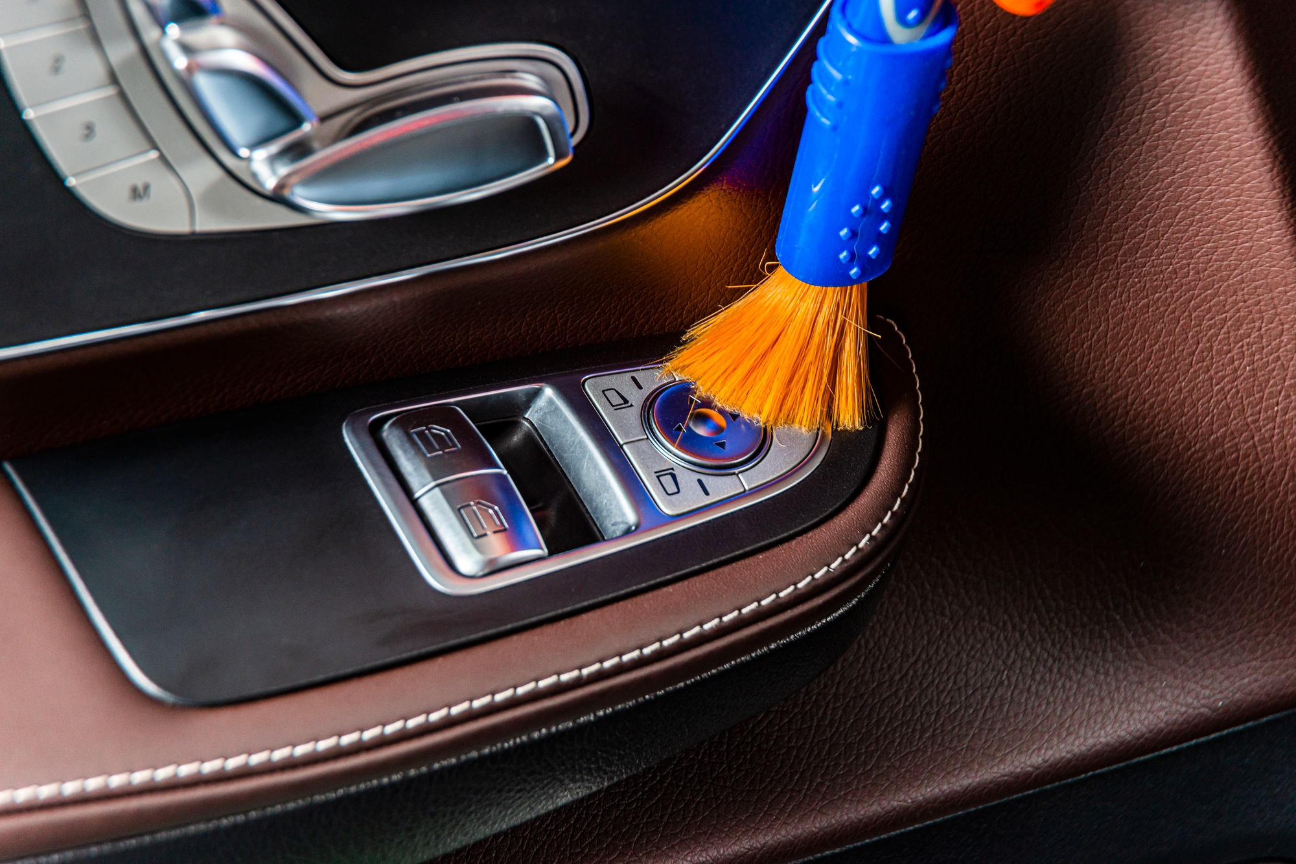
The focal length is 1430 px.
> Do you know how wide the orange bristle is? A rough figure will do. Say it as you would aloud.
five centimetres
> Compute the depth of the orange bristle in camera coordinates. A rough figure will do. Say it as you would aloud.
thirty-seven centimetres
